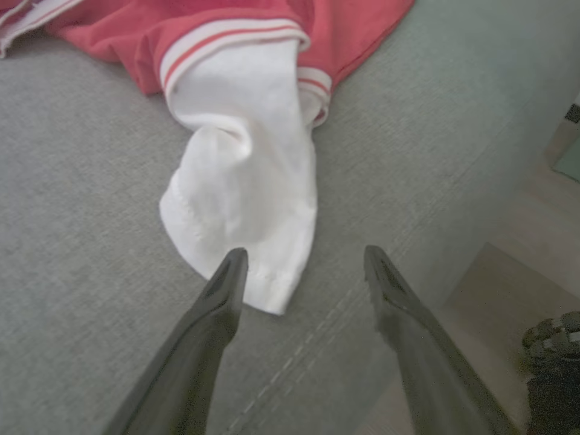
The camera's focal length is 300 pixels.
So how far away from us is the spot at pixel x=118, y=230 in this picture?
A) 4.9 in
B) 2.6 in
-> A) 4.9 in
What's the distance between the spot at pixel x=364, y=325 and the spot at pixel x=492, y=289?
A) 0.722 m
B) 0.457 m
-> B) 0.457 m
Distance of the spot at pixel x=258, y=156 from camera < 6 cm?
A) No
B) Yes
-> A) No
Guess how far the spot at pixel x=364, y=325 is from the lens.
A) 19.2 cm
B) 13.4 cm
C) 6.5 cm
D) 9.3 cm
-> B) 13.4 cm
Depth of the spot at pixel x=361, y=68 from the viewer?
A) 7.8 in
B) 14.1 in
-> A) 7.8 in
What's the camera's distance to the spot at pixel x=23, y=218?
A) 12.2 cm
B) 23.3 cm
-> A) 12.2 cm
